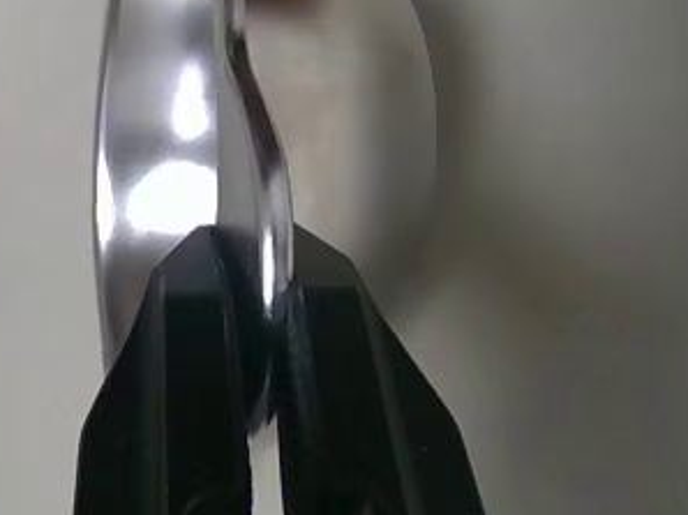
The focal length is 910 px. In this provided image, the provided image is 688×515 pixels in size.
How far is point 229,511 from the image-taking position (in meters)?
0.07

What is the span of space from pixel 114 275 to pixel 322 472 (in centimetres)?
14.0

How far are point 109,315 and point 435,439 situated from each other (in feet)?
0.47

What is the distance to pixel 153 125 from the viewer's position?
0.20 metres

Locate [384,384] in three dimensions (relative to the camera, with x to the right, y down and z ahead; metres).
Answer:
(0.003, 0.011, 0.079)

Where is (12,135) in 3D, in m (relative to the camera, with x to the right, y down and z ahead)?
(-0.132, -0.049, 0.346)

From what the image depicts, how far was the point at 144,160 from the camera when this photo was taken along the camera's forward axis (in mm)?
199

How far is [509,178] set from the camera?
195 mm

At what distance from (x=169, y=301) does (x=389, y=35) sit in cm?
7.5

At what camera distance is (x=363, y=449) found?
7.4 centimetres

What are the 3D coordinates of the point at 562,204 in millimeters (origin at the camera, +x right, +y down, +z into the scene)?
(42, -11, 188)

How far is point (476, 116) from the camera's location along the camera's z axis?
7.87 inches

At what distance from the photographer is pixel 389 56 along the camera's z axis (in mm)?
145

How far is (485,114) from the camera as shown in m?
0.20

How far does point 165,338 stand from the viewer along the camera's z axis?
0.266 ft
